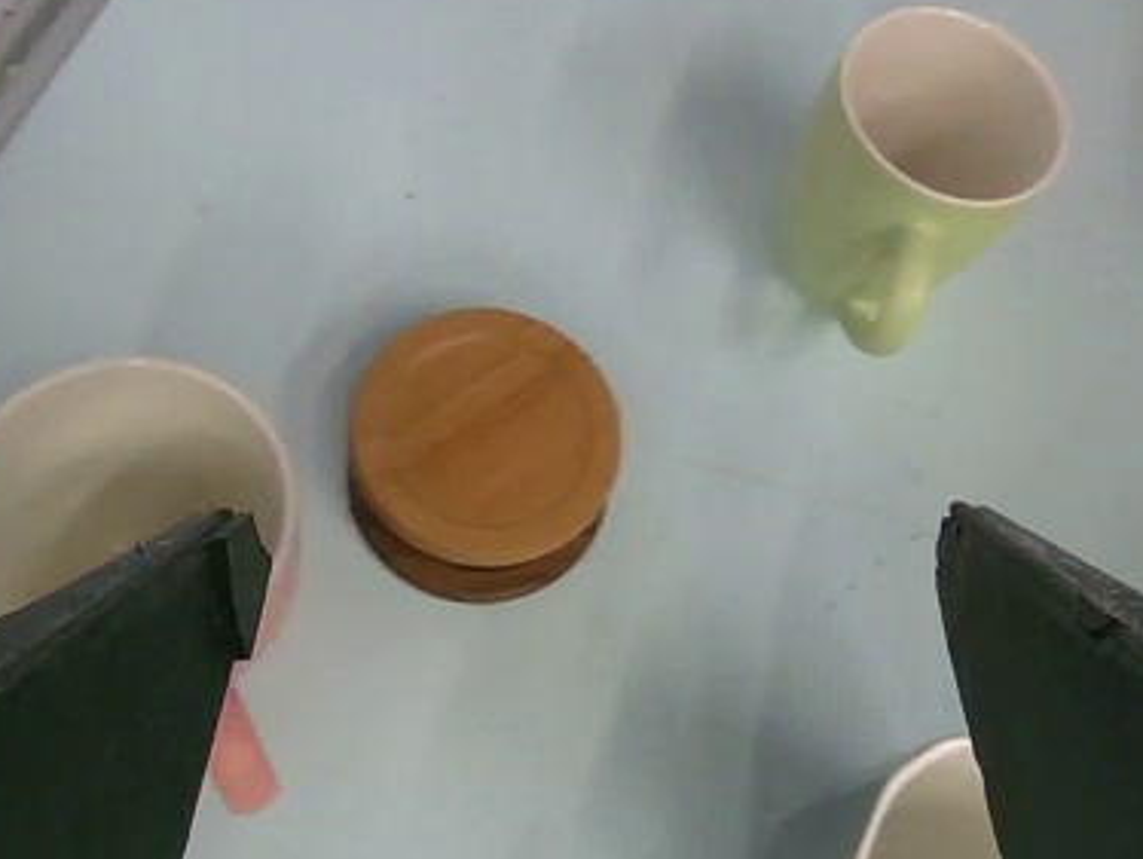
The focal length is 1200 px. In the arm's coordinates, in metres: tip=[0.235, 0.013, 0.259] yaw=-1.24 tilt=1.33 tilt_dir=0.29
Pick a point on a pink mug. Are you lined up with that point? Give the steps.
Pink mug: pixel (108, 453)
Where the gripper would land if it went straight down: (459, 805)
Gap right in the picture ≈ -0.106 m
Gap up in the picture ≈ 0.083 m
Picture right, in the arm's axes = (cos(yaw), sin(yaw)) = (cos(-1.24), sin(-1.24)) = (0.325, -0.946)
Picture up, in the arm's axes = (-sin(yaw), cos(yaw)) = (0.946, 0.325)
Move = gap right × picture right + gap up × picture up = -0.106 × (0.325, -0.946) + 0.083 × (0.946, 0.325) = (0.044, 0.127) m
Target = tip + move = (0.235, 0.013) + (0.044, 0.127) = (0.279, 0.140) m
Length of the move = √(0.044² + 0.127²) = 0.134 m
Lined up (within 0.02 m)? 0.134 ≥ 0.02, so no
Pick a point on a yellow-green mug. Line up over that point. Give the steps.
Yellow-green mug: pixel (936, 136)
Where the gripper would land if it went straight down: (459, 805)
Gap right in the picture ≈ 0.161 m
Gap up in the picture ≈ 0.230 m
Picture right, in the arm's axes = (cos(yaw), sin(yaw)) = (cos(-1.24), sin(-1.24)) = (0.325, -0.946)
Picture up, in the arm's axes = (-sin(yaw), cos(yaw)) = (0.946, 0.325)
Move = gap right × picture right + gap up × picture up = 0.161 × (0.325, -0.946) + 0.230 × (0.946, 0.325) = (0.270, -0.078) m
Target = tip + move = (0.235, 0.013) + (0.270, -0.078) = (0.505, -0.065) m
Length of the move = √(0.270² + (-0.078)²) = 0.281 m
Lined up already (within 0.02 m)? 0.281 ≥ 0.02, so no
